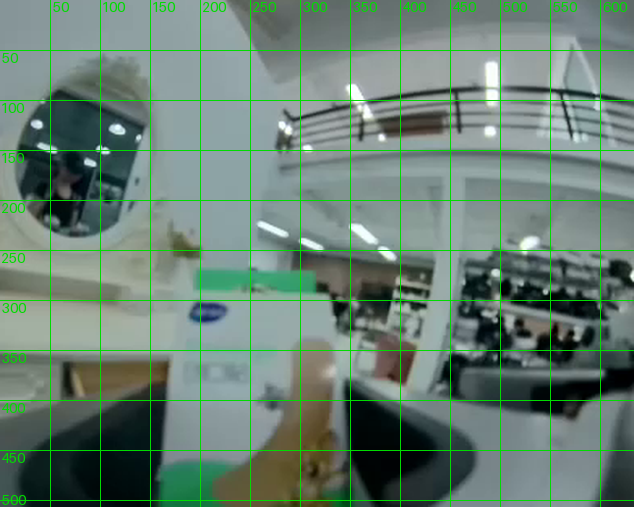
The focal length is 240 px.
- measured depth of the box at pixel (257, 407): 3.0 inches
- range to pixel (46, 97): 14.7 inches
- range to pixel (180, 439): 2.5 inches
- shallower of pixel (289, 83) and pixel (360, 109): Pixel (360, 109)
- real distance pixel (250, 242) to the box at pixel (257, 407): 48.2 inches
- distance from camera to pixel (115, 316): 19.7 inches
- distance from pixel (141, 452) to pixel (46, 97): 37.9 inches
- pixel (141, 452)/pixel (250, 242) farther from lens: Pixel (250, 242)
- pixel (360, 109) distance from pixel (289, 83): 78.4 inches
